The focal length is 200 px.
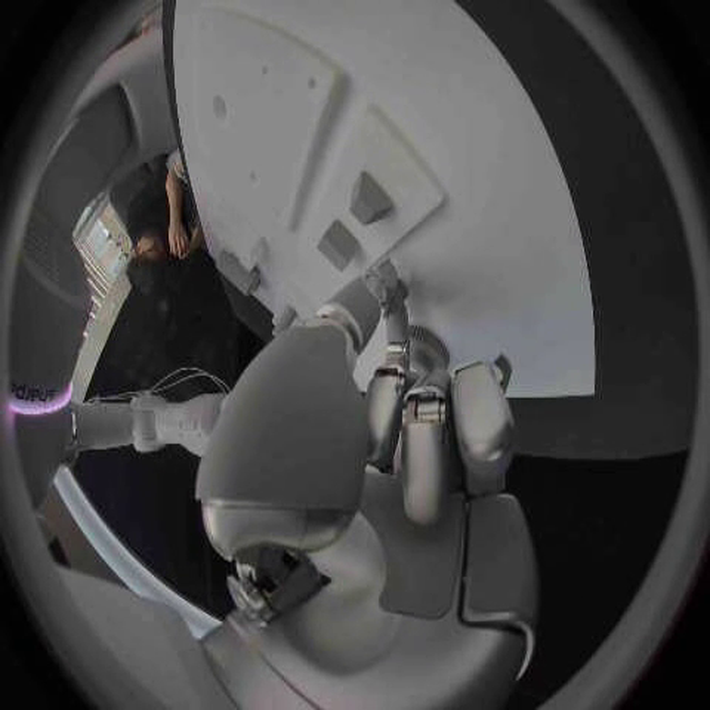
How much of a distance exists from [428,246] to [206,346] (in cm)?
175.7

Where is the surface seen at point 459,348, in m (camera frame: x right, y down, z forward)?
(0.087, -0.004, 0.159)

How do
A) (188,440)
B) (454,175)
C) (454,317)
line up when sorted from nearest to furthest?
(454,175) < (454,317) < (188,440)

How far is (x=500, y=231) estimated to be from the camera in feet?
0.266

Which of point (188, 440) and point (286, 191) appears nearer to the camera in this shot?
point (286, 191)

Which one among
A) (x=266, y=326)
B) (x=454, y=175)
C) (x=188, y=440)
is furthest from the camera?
(x=266, y=326)

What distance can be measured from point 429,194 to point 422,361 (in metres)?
0.115

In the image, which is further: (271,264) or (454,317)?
(271,264)

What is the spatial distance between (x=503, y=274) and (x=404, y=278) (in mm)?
67

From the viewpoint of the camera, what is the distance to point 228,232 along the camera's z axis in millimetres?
203

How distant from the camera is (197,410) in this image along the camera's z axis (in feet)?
1.076

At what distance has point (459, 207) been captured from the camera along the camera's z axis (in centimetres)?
8.6

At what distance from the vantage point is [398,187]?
88 millimetres

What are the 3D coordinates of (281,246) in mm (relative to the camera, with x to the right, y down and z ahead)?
(-79, -90, 188)

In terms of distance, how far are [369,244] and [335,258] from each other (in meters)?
0.024

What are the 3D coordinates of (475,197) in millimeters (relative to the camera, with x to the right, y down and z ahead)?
(58, -62, 78)

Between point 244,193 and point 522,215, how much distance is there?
20.8cm

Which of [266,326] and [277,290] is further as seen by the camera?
[266,326]

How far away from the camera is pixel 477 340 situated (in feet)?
0.470

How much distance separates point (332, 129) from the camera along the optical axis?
0.086m

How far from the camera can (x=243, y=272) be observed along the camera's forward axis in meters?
0.243

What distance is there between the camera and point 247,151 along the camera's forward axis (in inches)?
4.25

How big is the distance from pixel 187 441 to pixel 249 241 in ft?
1.217
